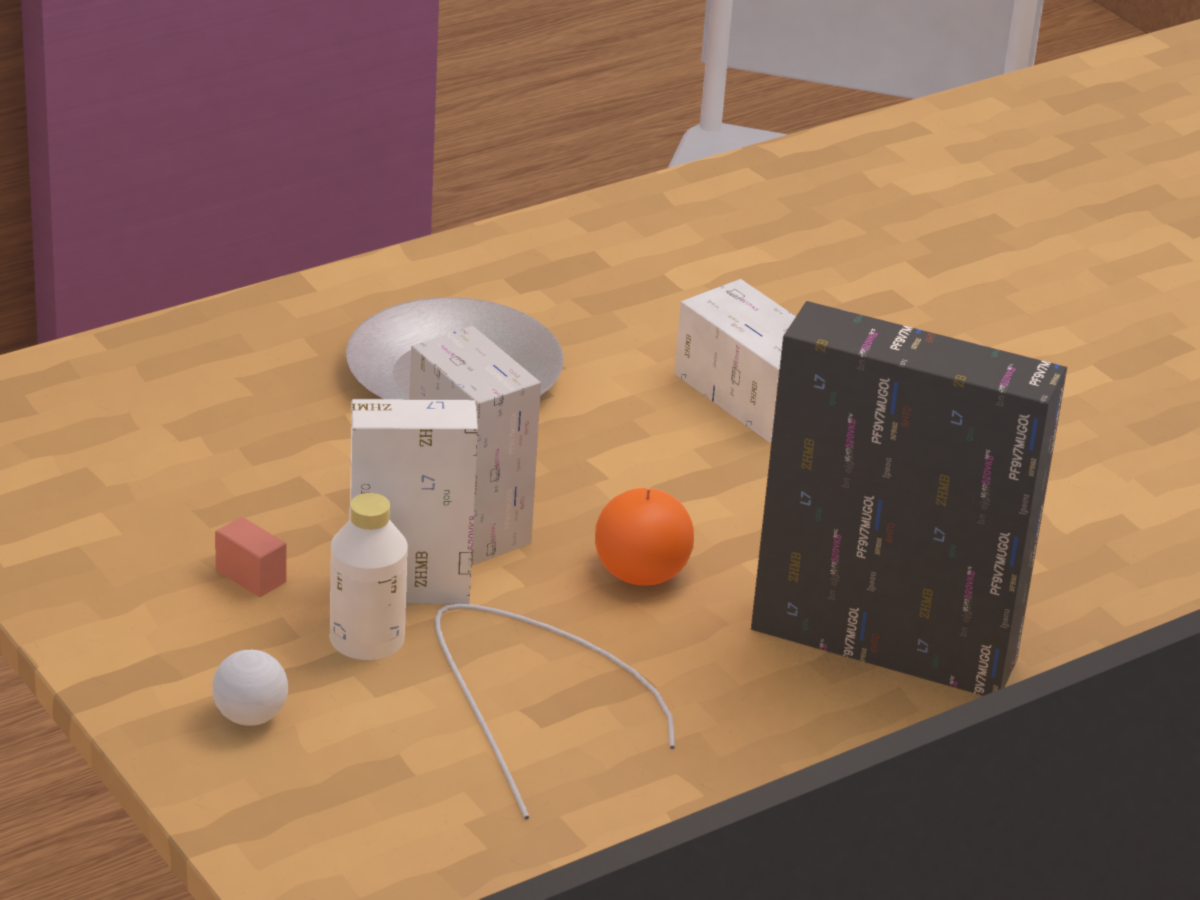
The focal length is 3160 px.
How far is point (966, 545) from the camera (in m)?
2.394
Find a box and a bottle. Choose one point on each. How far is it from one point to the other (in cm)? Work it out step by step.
Box: at (422, 486), depth: about 245.1 cm
Bottle: at (368, 582), depth: about 241.1 cm
Gap across the image: about 8.3 cm
Depth gap = 245.1 - 241.1 = 4.0 cm
Distance = sqrt(gap across the image^2 + depth gap^2) = sqrt(8.3^2 + 4.0^2) = 9.2 cm
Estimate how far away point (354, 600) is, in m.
2.423
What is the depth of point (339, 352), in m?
2.812
